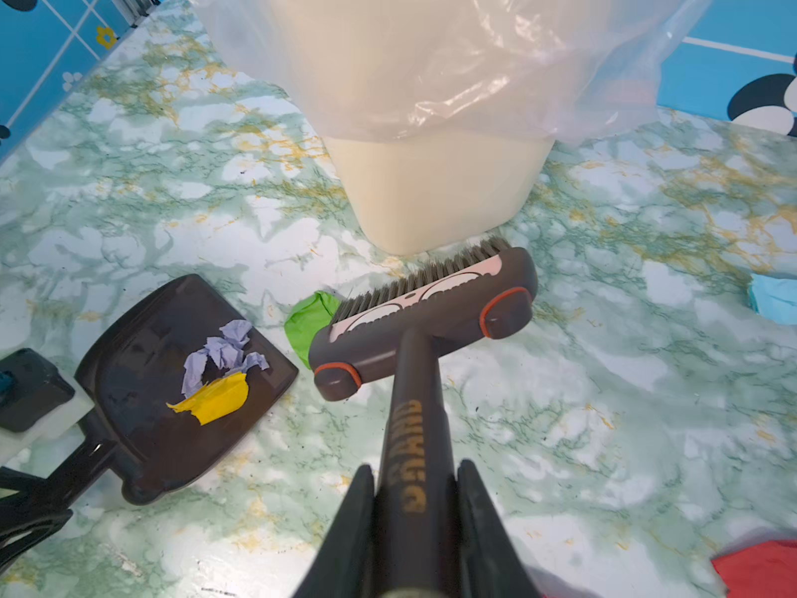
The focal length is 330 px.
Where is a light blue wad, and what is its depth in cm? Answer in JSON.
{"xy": [791, 305], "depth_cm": 28.9}
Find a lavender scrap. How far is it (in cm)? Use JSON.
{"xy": [219, 352], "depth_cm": 31.2}
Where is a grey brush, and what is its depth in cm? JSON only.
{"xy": [426, 315], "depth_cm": 15.8}
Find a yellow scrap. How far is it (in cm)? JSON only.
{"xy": [214, 401], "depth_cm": 28.7}
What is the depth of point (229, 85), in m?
0.463
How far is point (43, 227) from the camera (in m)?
0.393
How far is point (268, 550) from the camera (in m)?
0.263
